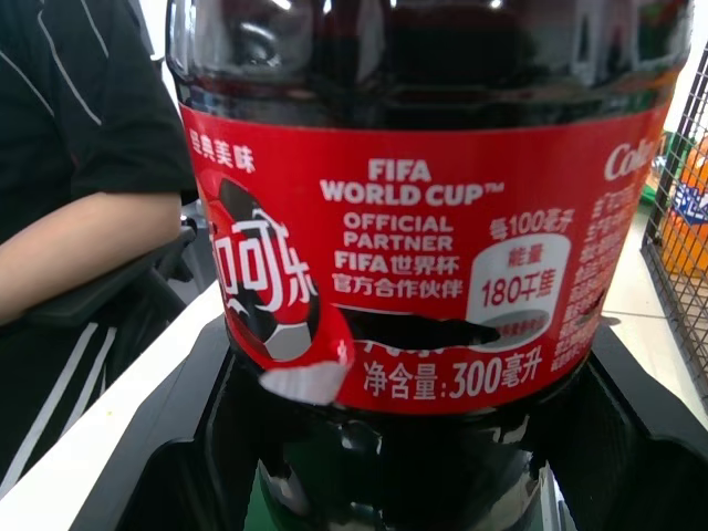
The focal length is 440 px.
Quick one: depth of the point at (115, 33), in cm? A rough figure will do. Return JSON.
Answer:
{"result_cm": 43}
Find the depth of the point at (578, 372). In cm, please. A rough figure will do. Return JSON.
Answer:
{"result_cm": 6}
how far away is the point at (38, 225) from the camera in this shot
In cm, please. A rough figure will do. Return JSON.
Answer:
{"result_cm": 43}
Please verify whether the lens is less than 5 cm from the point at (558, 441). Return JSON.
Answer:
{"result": false}
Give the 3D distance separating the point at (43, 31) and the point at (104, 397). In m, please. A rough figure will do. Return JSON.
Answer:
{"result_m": 0.36}
